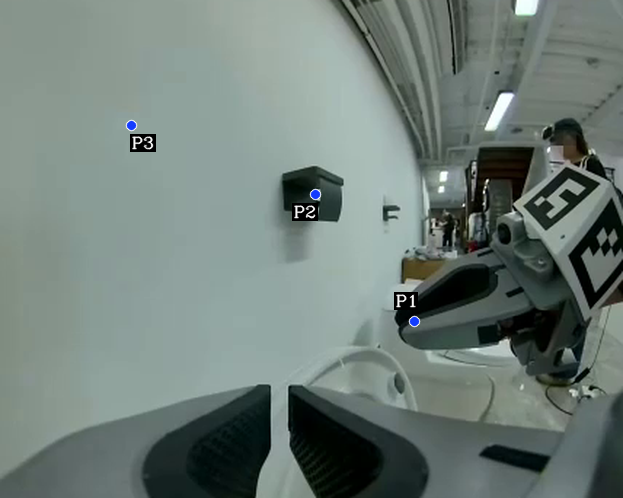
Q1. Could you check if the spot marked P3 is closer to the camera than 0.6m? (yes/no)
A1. Yes.

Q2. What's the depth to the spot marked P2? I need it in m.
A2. 0.563m.

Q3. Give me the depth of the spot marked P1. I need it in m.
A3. 0.162m.

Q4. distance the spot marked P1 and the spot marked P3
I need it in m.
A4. 0.450m.

